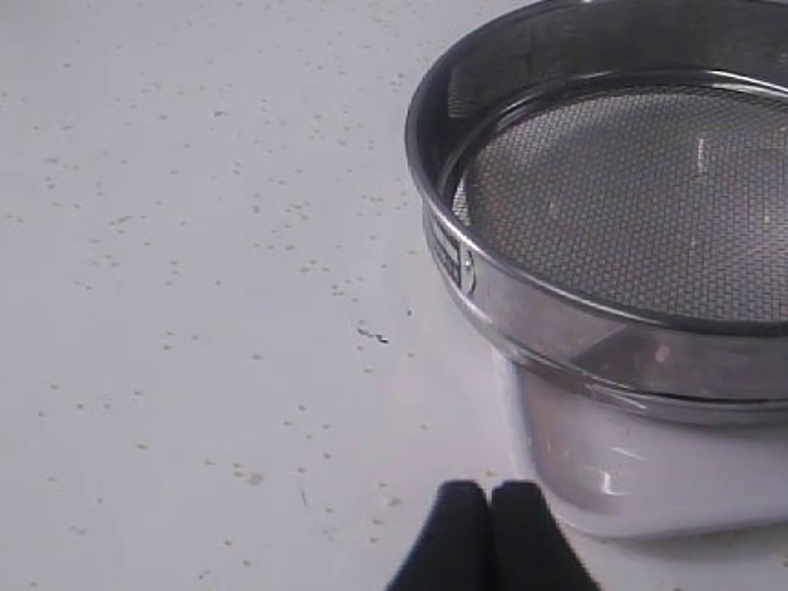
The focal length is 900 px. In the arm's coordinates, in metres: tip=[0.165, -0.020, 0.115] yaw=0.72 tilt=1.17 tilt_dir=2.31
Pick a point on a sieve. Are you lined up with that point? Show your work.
Sieve: at (719, 205)
Going straight down, the gripper lands: below the image
Error right in the image ≈ 0.089 m
Error up in the image ≈ 0.215 m
Image right, in the arm's axes = (cos(yaw), sin(yaw)) = (cos(0.72), sin(0.72)) = (0.752, 0.659)
Image up, in the arm's axes = (-sin(yaw), cos(yaw)) = (-0.659, 0.752)
Move = error right × image right + error up × image up = 0.089 × (0.752, 0.659) + 0.215 × (-0.659, 0.752) = (-0.075, 0.220) m
Target = tip + move = (0.165, -0.020) + (-0.075, 0.220) = (0.090, 0.200) m
Length of the move = √((-0.075)² + 0.220²) = 0.232 m
Lined up (within 0.02 m)? 0.232 ≥ 0.02, so no
